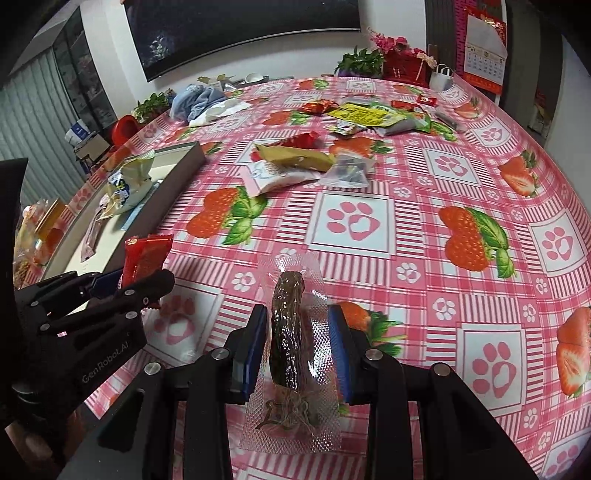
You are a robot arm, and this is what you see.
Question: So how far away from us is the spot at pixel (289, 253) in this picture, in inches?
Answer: 7.3

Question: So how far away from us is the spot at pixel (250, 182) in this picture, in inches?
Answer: 8.9

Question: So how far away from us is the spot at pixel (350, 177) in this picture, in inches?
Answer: 8.1

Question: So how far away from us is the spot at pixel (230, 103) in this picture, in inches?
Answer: 17.1

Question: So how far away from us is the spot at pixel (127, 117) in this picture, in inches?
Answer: 49.9

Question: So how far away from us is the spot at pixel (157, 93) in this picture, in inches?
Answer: 60.0

